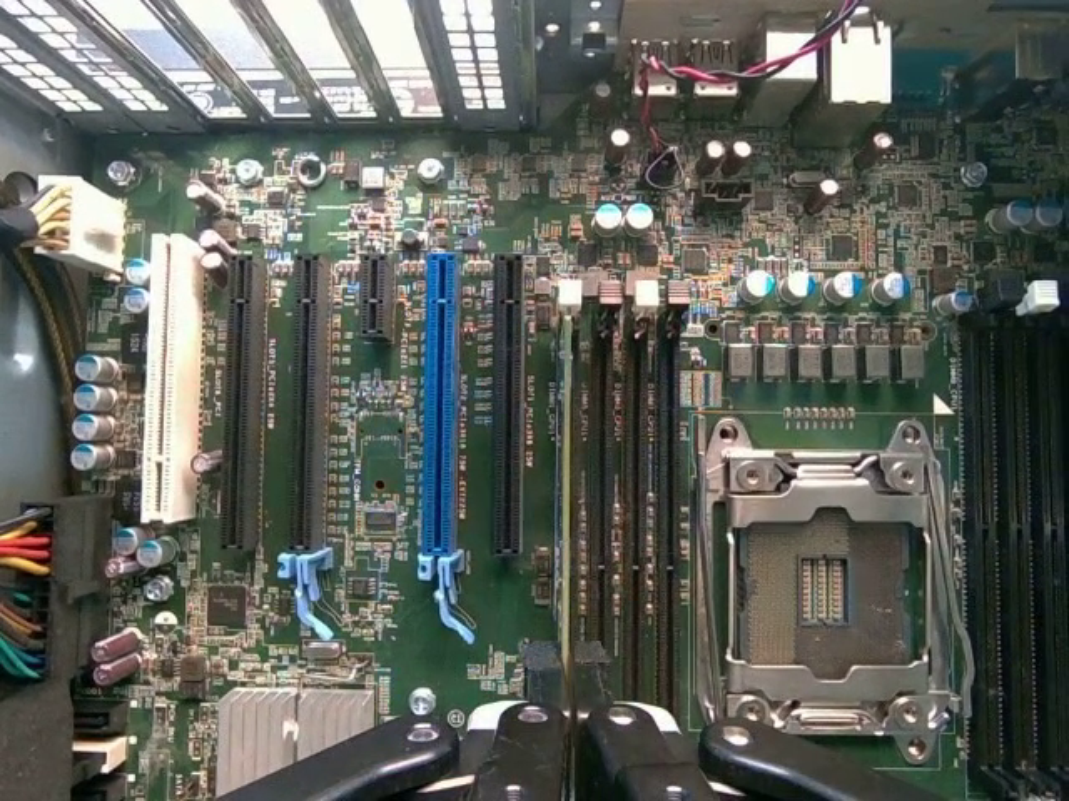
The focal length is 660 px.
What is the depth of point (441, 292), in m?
0.199
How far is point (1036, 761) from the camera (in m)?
0.192
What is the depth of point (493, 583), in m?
0.202
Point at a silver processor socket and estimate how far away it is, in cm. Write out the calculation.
Position in the image: (829, 586)
Opposite edges: (729, 598), (952, 579)
Size in the image = √((952 - 729)² + (598 - 579)²) = 224 px
Physical size ≈ 6.8 cm
Distance = focal length · physical size / size in the image = 660 · 6.8 / 224 = 20.0 cm
